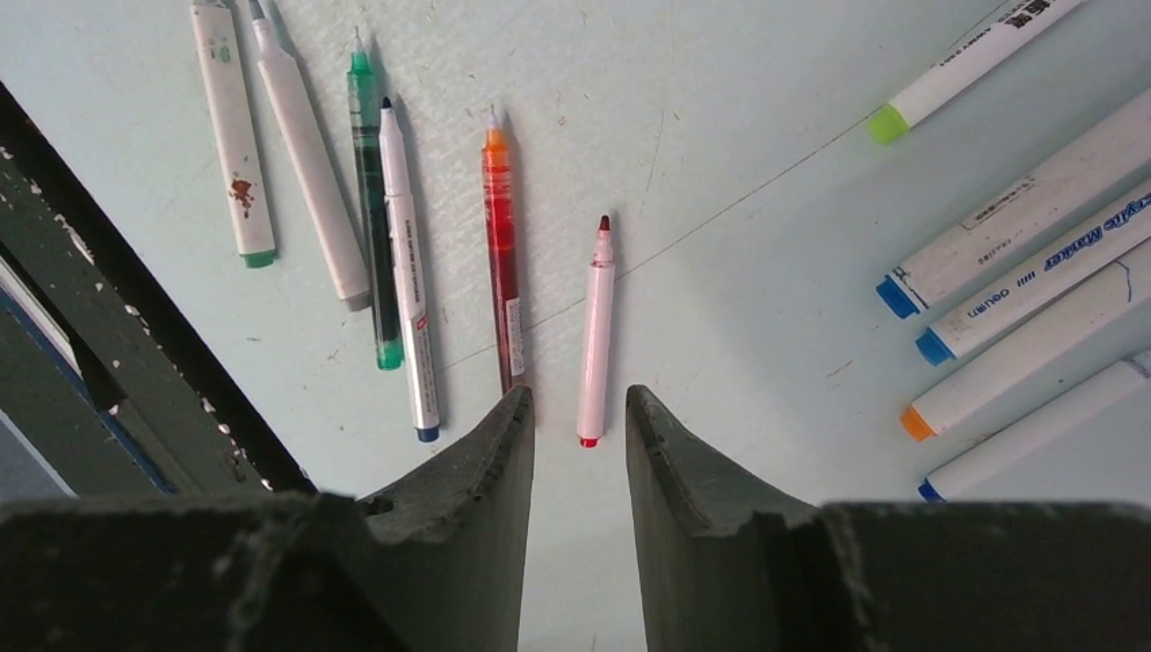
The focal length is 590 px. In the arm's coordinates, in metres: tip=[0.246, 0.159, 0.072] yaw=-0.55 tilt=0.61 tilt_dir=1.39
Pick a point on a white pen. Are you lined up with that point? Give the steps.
White pen: pixel (394, 156)
Where the gripper would land, going straight down: (624, 319)
Gap right in the image ≈ -0.081 m
Gap up in the image ≈ 0.057 m
Image right, in the arm's axes = (cos(yaw), sin(yaw)) = (cos(-0.55), sin(-0.55)) = (0.853, -0.523)
Image up, in the arm's axes = (-sin(yaw), cos(yaw)) = (0.523, 0.853)
Move = gap right × image right + gap up × image up = -0.081 × (0.853, -0.523) + 0.057 × (0.523, 0.853) = (-0.039, 0.091) m
Target = tip + move = (0.246, 0.159) + (-0.039, 0.091) = (0.207, 0.250) m
Length of the move = √((-0.039)² + 0.091²) = 0.099 m
Lined up (within 0.02 m)? 0.099 ≥ 0.02, so no
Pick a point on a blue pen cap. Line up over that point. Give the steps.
Blue pen cap: pixel (893, 295)
Where the gripper would land, going straight down: (624, 319)
Gap right in the image ≈ 0.084 m
Gap up in the image ≈ 0.016 m
Image right, in the arm's axes = (cos(yaw), sin(yaw)) = (cos(-0.55), sin(-0.55)) = (0.853, -0.523)
Image up, in the arm's axes = (-sin(yaw), cos(yaw)) = (0.523, 0.853)
Move = gap right × image right + gap up × image up = 0.084 × (0.853, -0.523) + 0.016 × (0.523, 0.853) = (0.080, -0.030) m
Target = tip + move = (0.246, 0.159) + (0.080, -0.030) = (0.326, 0.129) m
Length of the move = √(0.080² + (-0.030)²) = 0.085 m
Lined up before moving (within 0.02 m)? 0.085 ≥ 0.02, so no
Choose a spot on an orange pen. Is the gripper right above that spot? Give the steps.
Orange pen: pixel (497, 162)
Where the gripper would land, going straight down: (624, 319)
Gap right in the image ≈ -0.042 m
Gap up in the image ≈ 0.055 m
Image right, in the arm's axes = (cos(yaw), sin(yaw)) = (cos(-0.55), sin(-0.55)) = (0.853, -0.523)
Image up, in the arm's axes = (-sin(yaw), cos(yaw)) = (0.523, 0.853)
Move = gap right × image right + gap up × image up = -0.042 × (0.853, -0.523) + 0.055 × (0.523, 0.853) = (-0.007, 0.069) m
Target = tip + move = (0.246, 0.159) + (-0.007, 0.069) = (0.239, 0.228) m
Length of the move = √((-0.007)² + 0.069²) = 0.069 m
Lined up (within 0.02 m)? 0.069 ≥ 0.02, so no
